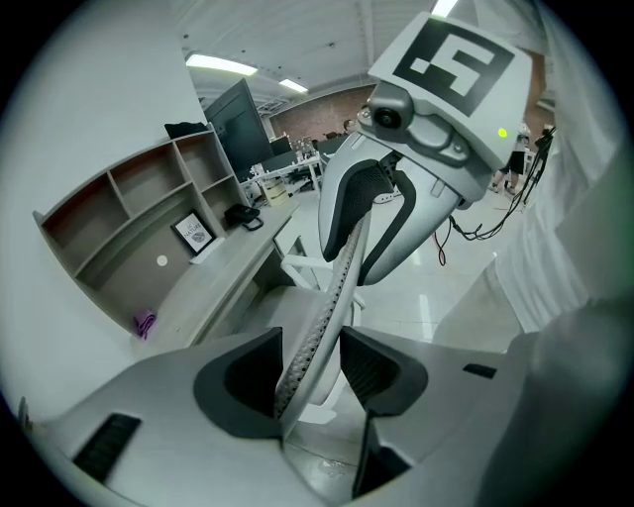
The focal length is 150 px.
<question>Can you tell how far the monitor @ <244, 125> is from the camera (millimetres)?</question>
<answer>873 millimetres</answer>
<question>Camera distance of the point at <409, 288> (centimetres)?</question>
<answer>95.3 centimetres</answer>
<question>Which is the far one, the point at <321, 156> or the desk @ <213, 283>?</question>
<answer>The point at <321, 156></answer>
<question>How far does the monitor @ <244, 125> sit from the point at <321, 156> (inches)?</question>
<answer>61.3 inches</answer>
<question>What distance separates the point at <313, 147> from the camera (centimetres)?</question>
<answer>243.4 centimetres</answer>
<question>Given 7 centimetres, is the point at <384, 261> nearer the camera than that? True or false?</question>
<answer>False</answer>
